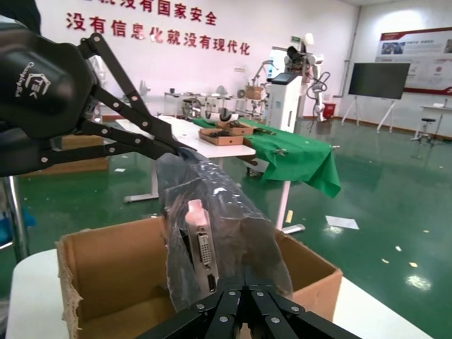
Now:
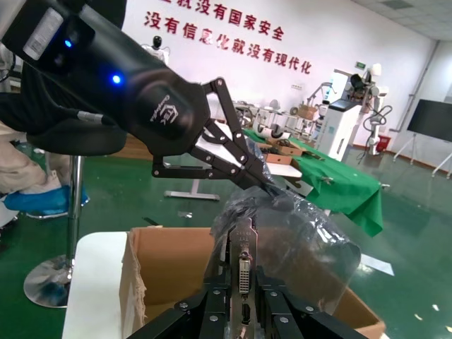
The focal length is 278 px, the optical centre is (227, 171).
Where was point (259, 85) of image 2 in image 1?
[202, 74]
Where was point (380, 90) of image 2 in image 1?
[316, 58]
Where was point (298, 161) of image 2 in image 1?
[250, 139]
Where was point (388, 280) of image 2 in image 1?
[354, 234]
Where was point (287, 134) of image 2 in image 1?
[236, 115]
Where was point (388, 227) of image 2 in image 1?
[347, 186]
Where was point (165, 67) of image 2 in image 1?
[20, 28]
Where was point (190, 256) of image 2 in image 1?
[139, 253]
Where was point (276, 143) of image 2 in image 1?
[226, 125]
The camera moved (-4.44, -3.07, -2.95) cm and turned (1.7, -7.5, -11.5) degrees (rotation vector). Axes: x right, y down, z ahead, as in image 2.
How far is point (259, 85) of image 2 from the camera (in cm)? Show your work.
In image 1: (202, 74)
Lens distortion: small
Corrected for the turn = (202, 74) rotated by (-1.7, 7.5, 11.5) degrees = (257, 84)
Disparity in x = 257 − 259 = -2 px, too small to triangulate
Depth ≈ 696.4 cm
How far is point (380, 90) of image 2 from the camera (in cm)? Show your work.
In image 1: (316, 58)
Lens distortion: small
Corrected for the turn = (316, 58) rotated by (-1.7, 7.5, 11.5) degrees = (378, 86)
Disparity in y = 86 − 90 = -4 px, too small to triangulate
Depth ≈ 288.4 cm
